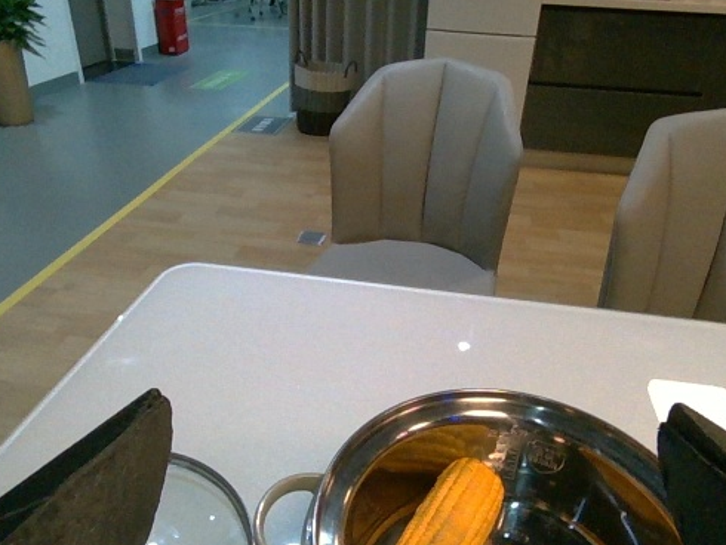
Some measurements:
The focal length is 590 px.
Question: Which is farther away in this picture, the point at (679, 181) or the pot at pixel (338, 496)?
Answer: The point at (679, 181) is further away.

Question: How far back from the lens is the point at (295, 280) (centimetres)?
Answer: Somewhere near 85.6 centimetres.

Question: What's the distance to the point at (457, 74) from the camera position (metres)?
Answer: About 1.477 metres.

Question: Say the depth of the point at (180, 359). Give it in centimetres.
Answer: 69.1 centimetres from the camera.

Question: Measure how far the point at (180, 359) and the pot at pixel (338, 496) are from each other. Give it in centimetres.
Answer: The distance is about 39.8 centimetres.

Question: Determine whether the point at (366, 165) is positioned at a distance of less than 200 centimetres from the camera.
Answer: yes

